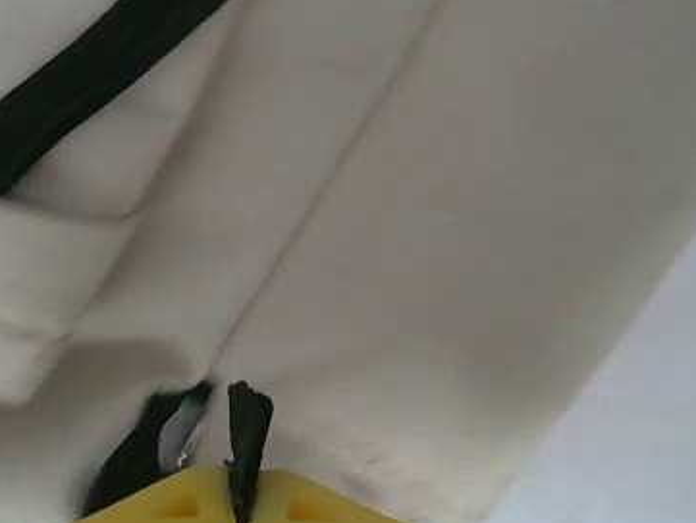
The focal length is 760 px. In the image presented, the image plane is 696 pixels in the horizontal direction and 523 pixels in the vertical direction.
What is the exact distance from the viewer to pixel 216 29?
98mm

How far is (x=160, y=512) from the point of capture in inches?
3.08

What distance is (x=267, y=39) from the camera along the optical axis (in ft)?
0.342

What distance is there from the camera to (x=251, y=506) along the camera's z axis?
0.080 meters

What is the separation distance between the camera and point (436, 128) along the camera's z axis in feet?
0.381

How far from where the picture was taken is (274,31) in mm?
104

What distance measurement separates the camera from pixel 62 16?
0.297ft

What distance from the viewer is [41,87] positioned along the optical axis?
0.090 meters
